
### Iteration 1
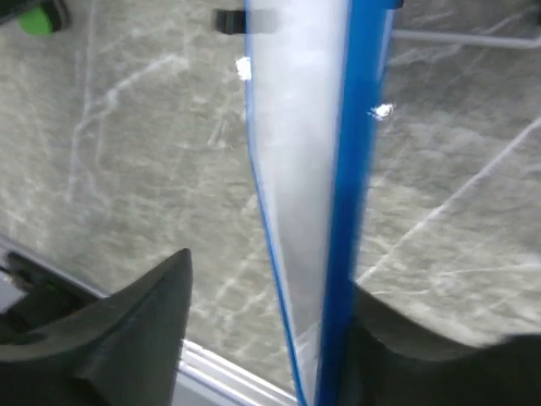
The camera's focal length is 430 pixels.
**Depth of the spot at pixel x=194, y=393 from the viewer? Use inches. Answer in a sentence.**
Its depth is about 21.5 inches.

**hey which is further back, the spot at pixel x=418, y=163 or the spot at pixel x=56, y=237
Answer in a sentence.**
The spot at pixel x=56, y=237 sits farther back.

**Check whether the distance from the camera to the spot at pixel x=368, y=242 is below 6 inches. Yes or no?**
No.


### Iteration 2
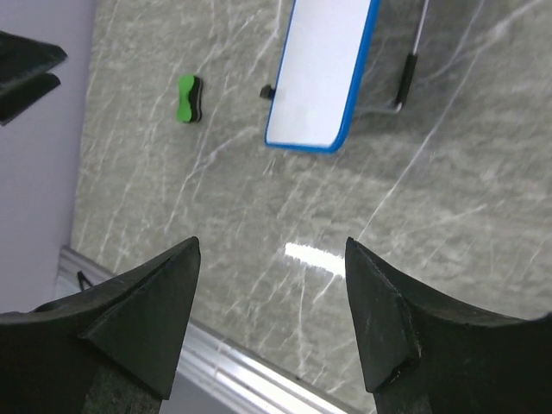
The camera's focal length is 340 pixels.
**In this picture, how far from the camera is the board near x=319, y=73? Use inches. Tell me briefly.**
About 11.7 inches from the camera.

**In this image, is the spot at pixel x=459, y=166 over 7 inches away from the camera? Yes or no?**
Yes.

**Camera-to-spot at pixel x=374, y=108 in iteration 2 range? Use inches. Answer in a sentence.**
It's 15.2 inches away.

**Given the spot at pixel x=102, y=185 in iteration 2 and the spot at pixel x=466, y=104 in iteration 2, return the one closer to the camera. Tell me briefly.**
the spot at pixel x=466, y=104 in iteration 2

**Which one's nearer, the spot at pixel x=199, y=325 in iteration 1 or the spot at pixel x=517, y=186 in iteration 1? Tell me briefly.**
The spot at pixel x=517, y=186 in iteration 1, it seems.

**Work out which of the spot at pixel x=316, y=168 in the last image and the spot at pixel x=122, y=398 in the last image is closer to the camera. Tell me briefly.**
Closer: the spot at pixel x=122, y=398 in the last image

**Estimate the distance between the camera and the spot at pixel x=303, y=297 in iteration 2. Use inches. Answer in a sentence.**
That's 17.3 inches.

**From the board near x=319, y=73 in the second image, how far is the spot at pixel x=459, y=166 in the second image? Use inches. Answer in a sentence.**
I get 6.7 inches.

